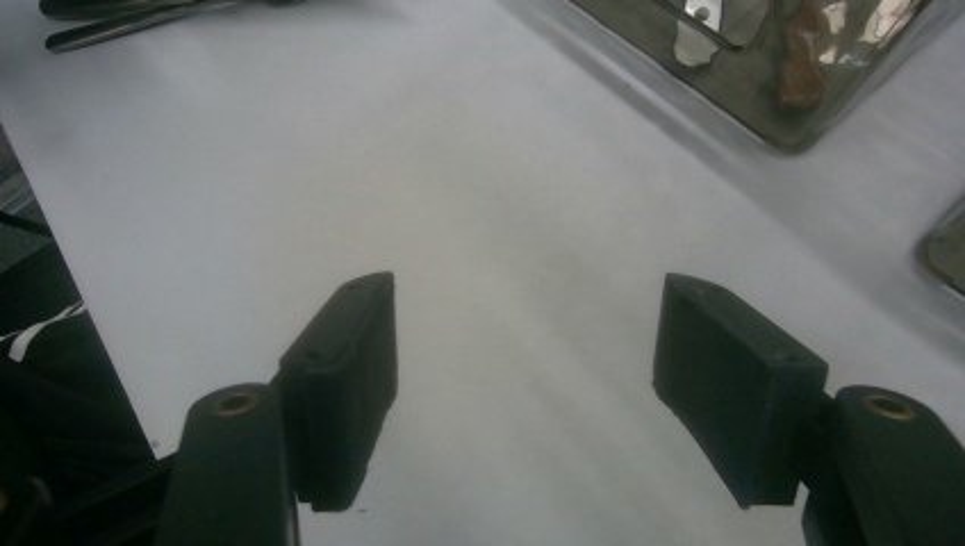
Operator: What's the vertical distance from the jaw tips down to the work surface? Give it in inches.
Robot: Approx. 3.0 inches
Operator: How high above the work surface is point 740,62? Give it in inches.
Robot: Approx. 1.1 inches
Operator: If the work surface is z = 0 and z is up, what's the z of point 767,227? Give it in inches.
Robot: Approx. 0.0 inches
